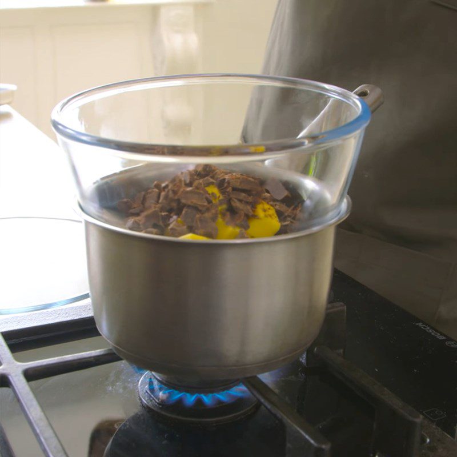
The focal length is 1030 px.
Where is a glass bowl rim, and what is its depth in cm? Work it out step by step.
Pixel: (211, 148)
Edge pixels: (51, 121), (368, 116)
Size in pixels = sqrt((368 - 51)^2 + (121 - 116)^2) = 317 px
Physical size ≈ 19.5 cm
Depth = focal length * physical size / size in pixels = 1030 * 19.5 / 317 = 63.4 cm
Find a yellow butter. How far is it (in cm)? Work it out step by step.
Pixel: (263, 221)
Edge pixels: (257, 237), (269, 204)
Size in pixels = sqrt((269 - 257)^2 + (237 - 204)^2) = 35 px
Physical size ≈ 2.2 cm
Depth = focal length * physical size / size in pixels = 1030 * 2.2 / 35 = 64.7 cm
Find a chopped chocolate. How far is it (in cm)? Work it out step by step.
Pixel: (205, 207)
Edge pixels: (119, 208), (301, 196)
Size in pixels = sqrt((301 - 119)^2 + (208 - 196)^2) = 182 px
Physical size ≈ 11.6 cm
Depth = focal length * physical size / size in pixels = 1030 * 11.6 / 182 = 65.6 cm
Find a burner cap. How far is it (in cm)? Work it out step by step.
Pixel: (195, 400)
Edge pixels: (139, 394), (256, 405)
Size in pixels = sqrt((256 - 139)^2 + (405 - 394)^2) = 118 px
Physical size ≈ 8.1 cm
Depth = focal length * physical size / size in pixels = 1030 * 8.1 / 118 = 70.7 cm
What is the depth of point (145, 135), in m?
0.792
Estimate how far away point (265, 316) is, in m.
0.634
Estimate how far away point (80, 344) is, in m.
0.799
